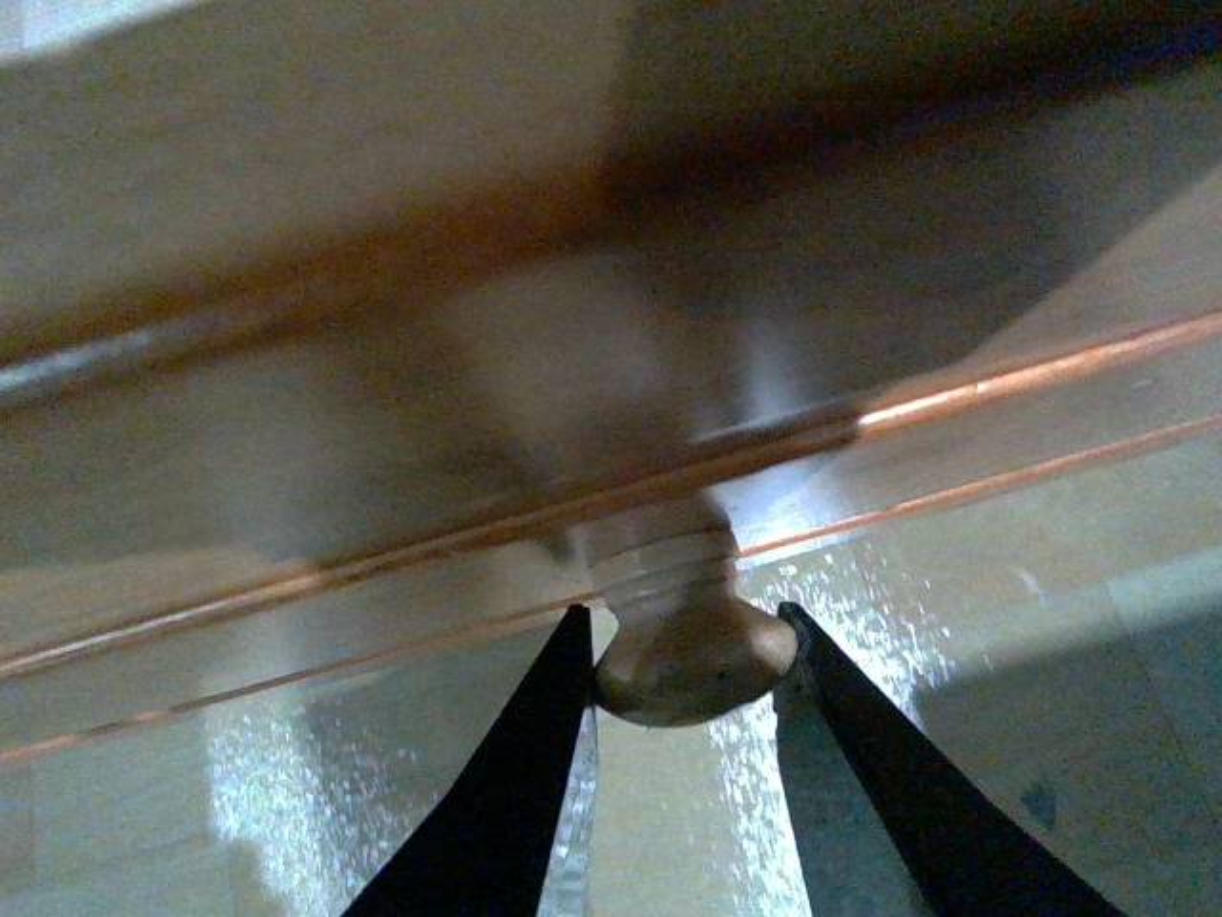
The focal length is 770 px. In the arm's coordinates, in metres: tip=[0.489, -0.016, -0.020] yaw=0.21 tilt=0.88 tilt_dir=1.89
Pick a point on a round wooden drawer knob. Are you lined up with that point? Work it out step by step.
Round wooden drawer knob: pixel (692, 663)
Where the gripper would land if lowered straight down: (677, 630)
Offset right in the picture ~ 0.002 m
Offset up in the picture ~ -0.006 m
Picture right, in the arm's axes = (cos(yaw), sin(yaw)) = (cos(0.21), sin(0.21)) = (0.978, 0.208)
Picture up, in the arm's axes = (-sin(yaw), cos(yaw)) = (-0.208, 0.978)
Move = offset right * picture right + offset up * picture up = 0.002 * (0.978, 0.208) + (-0.006) * (-0.208, 0.978) = (0.003, -0.005) m
New position = tip + move = (0.489, -0.016) + (0.003, -0.005) = (0.492, -0.021) m
Distance to move = sqrt(0.003**2 + (-0.005)**2) = 0.006 m
Lined up (within 0.02 m)? 0.006 < 0.02, so yes
